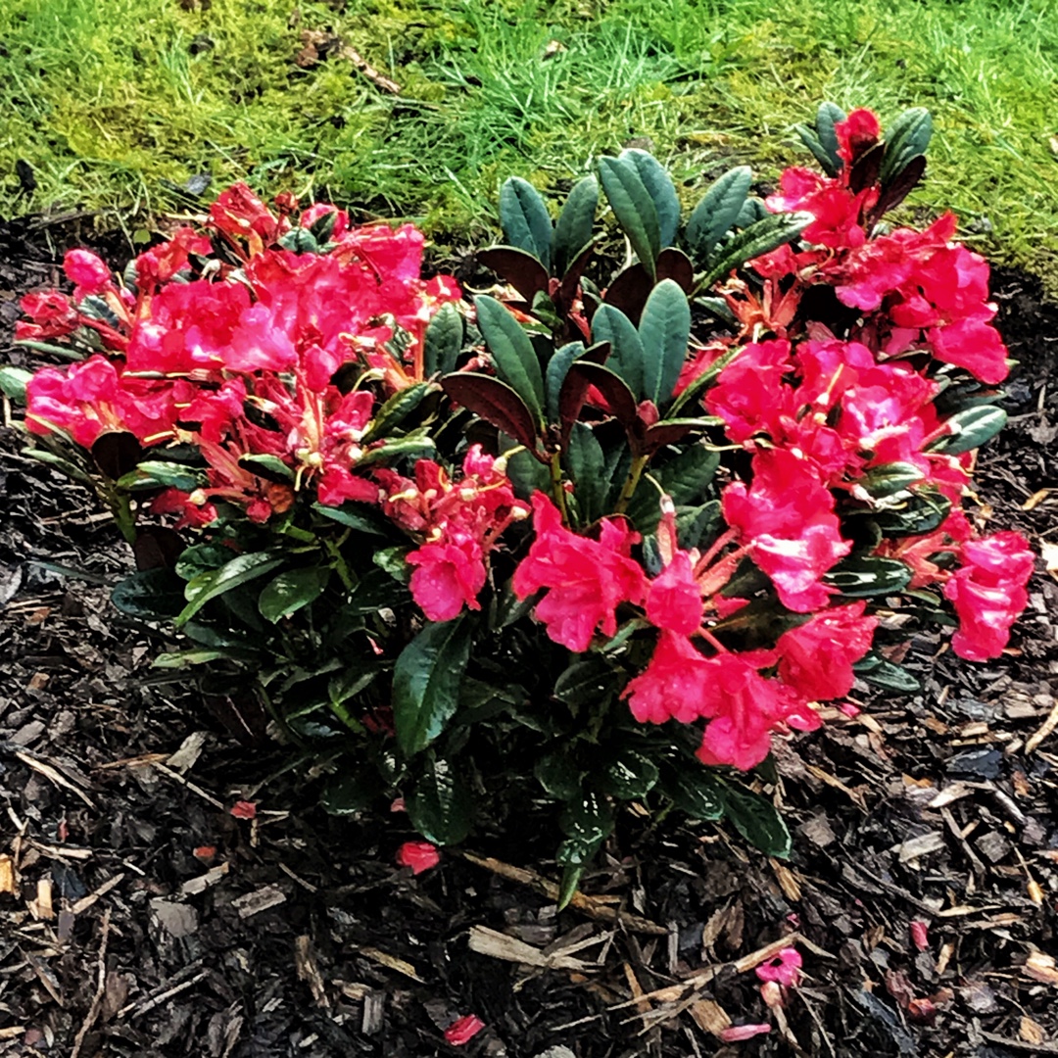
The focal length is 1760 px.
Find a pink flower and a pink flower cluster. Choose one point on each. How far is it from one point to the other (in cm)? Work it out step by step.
Pink flower: pixel (789, 527), depth ≈ 65.1 cm
Pink flower cluster: pixel (242, 353), depth ≈ 67.9 cm
Gap in the image plane ≈ 21.7 cm
Depth gap = 67.9 - 65.1 = 2.8 cm
Distance = sqrt(gap in the image plane^2 + depth gap^2) = sqrt(21.7^2 + 2.8^2) = 21.9 cm
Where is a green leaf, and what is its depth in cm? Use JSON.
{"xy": [428, 683], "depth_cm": 70.9}
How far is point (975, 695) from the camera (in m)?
1.026
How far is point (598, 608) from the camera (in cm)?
64.4
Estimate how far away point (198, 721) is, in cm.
94.6
